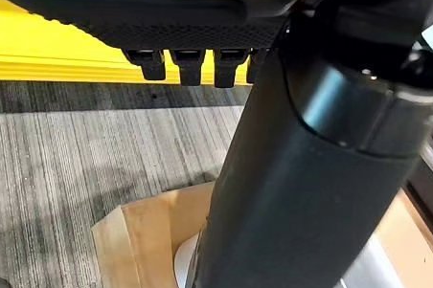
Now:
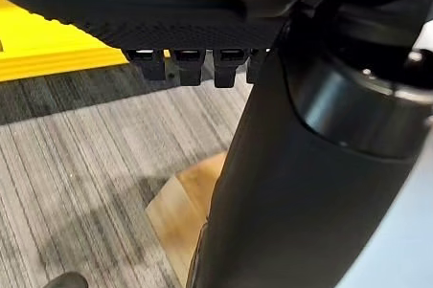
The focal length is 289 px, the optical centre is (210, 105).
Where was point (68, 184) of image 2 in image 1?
[20, 187]
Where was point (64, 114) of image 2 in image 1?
[36, 115]
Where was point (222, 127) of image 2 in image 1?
[192, 157]
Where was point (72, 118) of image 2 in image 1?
[42, 120]
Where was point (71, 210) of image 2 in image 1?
[16, 215]
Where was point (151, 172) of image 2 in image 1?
[109, 190]
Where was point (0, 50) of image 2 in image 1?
out of view
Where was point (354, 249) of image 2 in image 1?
on the gripper
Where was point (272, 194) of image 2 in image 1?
on the gripper
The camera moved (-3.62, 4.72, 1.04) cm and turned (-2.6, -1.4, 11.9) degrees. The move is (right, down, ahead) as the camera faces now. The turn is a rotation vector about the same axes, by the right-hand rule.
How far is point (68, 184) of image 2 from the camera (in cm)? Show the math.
In image 1: (20, 187)
Lens distortion: small
Corrected for the turn = (20, 187) rotated by (2.6, 1.4, -11.9) degrees = (51, 207)
Disparity in y = 207 - 184 = 23 px
Pixels from centre = 207 - 105 = 102 px
Depth = (focal length × move down - pixels from centre × move ahead) / disparity = (289 × 4.72 - 102 × 1.04) / 23 = (1364.08 - 106.08) / 23 = 1258 / 23 = 54.7 cm
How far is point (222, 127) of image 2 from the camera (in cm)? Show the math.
In image 1: (192, 157)
Lens distortion: small
Corrected for the turn = (192, 157) rotated by (2.6, 1.4, -11.9) degrees = (209, 145)
Disparity in y = 145 - 127 = 18 px
Pixels from centre = 145 - 105 = 40 px
Depth = (focal length × move down - pixels from centre × move ahead) / disparity = (289 × 4.72 - 40 × 1.04) / 18 = (1364.08 - 41.6) / 18 = 1322.48 / 18 = 73.5 cm
